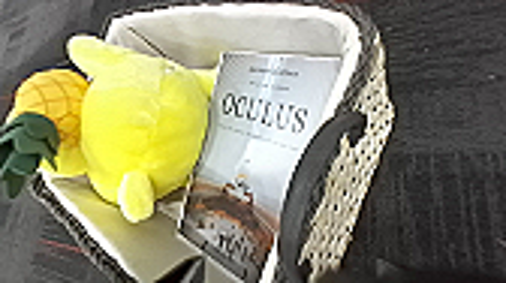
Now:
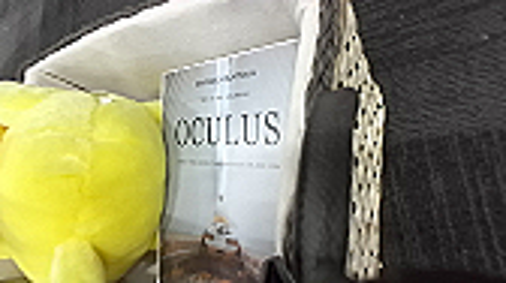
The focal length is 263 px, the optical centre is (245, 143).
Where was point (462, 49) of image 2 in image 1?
[472, 84]
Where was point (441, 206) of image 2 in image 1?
[437, 208]
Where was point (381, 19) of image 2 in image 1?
[408, 50]
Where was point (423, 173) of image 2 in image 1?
[426, 180]
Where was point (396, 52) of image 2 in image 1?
[417, 79]
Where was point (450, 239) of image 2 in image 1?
[441, 235]
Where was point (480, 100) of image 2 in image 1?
[481, 127]
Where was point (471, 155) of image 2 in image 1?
[468, 170]
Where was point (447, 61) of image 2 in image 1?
[458, 92]
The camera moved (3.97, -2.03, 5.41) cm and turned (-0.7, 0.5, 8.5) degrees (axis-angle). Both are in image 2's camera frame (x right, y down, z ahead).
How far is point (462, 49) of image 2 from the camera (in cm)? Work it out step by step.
Same point in image 1: (472, 84)
Lens distortion: small
Corrected for the turn = (472, 84) rotated by (0.7, -0.5, -8.5) degrees = (457, 48)
Parallax in x = 457 − 462 = -5 px, too small to triangulate
Estimated depth ≈ 24.1 cm
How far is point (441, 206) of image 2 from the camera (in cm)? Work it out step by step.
Same point in image 1: (437, 208)
Lens distortion: small
Corrected for the turn = (437, 208) rotated by (0.7, -0.5, -8.5) degrees = (440, 176)
Parallax in y = 176 − 206 = -30 px
Pixels from centre = 176 − 143 = 33 px
Depth = (focal length × move down − pixels from centre × move ahead) / parallax = (263 × (-2.03) − 33 × 5.41) / (-30) = (-533.89 − 178.53) / (-30) = -712.42 / (-30) = 23.7 cm
